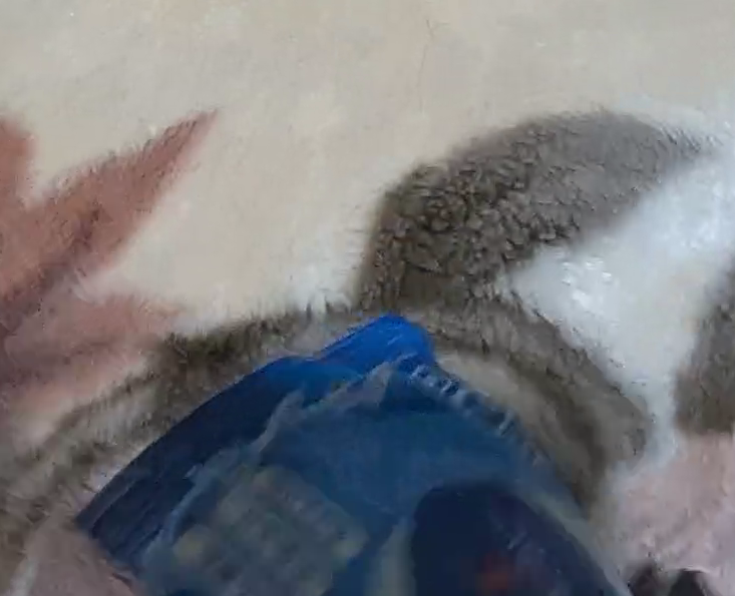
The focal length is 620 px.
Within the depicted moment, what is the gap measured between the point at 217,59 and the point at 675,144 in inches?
5.26

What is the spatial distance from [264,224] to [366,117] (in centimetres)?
3.8

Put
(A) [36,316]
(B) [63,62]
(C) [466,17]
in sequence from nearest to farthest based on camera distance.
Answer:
(A) [36,316] → (C) [466,17] → (B) [63,62]

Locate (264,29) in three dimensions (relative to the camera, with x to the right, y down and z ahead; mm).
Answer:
(-36, -85, 182)

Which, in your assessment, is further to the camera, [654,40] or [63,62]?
[63,62]

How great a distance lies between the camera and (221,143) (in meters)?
0.163

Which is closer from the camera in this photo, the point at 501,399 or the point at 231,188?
the point at 501,399

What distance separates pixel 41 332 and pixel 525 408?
0.118 meters

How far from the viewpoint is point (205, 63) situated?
180 millimetres

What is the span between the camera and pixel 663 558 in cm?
11.0

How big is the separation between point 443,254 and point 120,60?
0.451ft

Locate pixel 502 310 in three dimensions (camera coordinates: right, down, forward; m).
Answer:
(0.028, 0.002, 0.125)

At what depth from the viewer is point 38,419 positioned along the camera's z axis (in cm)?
12.7

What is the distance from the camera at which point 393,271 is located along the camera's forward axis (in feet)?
0.429

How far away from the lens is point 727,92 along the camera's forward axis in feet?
0.485

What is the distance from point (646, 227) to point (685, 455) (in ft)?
0.172

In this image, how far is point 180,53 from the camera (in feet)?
0.603

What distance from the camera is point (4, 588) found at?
0.115 metres

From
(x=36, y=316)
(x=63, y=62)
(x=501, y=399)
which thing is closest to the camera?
(x=501, y=399)

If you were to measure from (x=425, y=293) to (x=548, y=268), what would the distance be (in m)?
0.027

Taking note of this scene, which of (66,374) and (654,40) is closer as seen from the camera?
(66,374)

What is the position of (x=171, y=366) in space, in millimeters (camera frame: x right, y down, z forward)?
(-43, 13, 129)

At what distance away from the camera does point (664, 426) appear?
117 mm
